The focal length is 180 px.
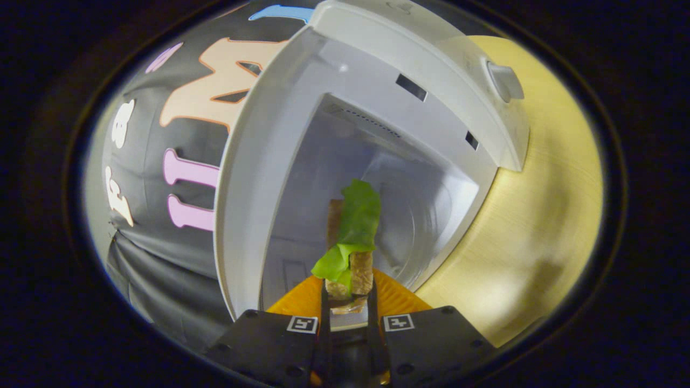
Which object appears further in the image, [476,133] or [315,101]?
[476,133]

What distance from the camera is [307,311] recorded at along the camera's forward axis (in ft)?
0.248

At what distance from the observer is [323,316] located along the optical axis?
0.236 ft

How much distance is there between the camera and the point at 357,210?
12.8cm

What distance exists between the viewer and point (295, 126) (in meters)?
0.072

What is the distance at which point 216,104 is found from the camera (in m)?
0.291

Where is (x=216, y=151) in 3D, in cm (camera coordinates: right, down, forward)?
(-36.2, -14.8, 36.5)

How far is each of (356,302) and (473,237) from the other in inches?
6.53

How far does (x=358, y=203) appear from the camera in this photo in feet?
0.433

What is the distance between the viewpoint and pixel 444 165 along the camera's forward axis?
0.142 meters

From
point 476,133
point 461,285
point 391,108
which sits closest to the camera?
point 391,108

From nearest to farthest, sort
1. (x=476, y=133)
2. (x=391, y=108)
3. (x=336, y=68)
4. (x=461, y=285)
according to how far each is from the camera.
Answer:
(x=336, y=68)
(x=391, y=108)
(x=476, y=133)
(x=461, y=285)

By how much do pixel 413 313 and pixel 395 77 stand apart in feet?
0.472

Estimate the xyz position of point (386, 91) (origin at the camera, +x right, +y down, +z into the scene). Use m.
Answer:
(0.023, -0.068, 0.078)

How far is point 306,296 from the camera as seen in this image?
9.2cm

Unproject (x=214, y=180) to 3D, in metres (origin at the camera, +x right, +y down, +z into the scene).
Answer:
(-0.381, -0.058, 0.393)

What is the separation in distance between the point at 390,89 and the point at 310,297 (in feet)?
0.491

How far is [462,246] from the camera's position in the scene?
0.575 feet

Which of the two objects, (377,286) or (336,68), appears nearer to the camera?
(336,68)

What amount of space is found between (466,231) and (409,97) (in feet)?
0.615

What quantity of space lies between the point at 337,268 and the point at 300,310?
0.042m

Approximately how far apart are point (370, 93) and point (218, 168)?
49.1 cm

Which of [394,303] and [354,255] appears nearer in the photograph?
[394,303]
